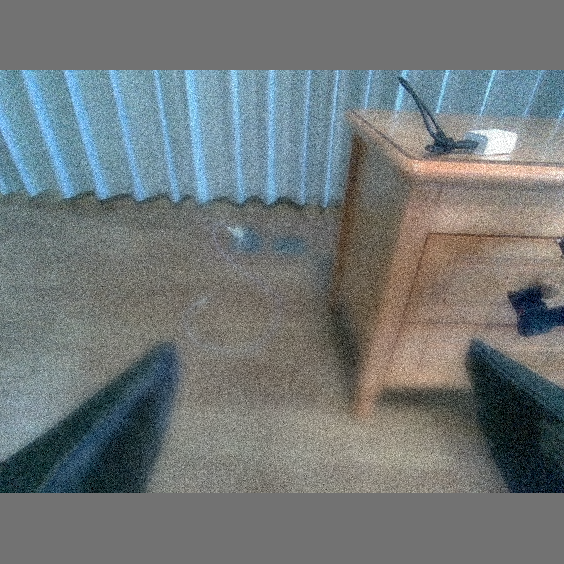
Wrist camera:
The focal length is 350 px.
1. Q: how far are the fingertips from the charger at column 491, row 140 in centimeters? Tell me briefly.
The charger at column 491, row 140 is located 43.4 cm from the end effector's fingertips.
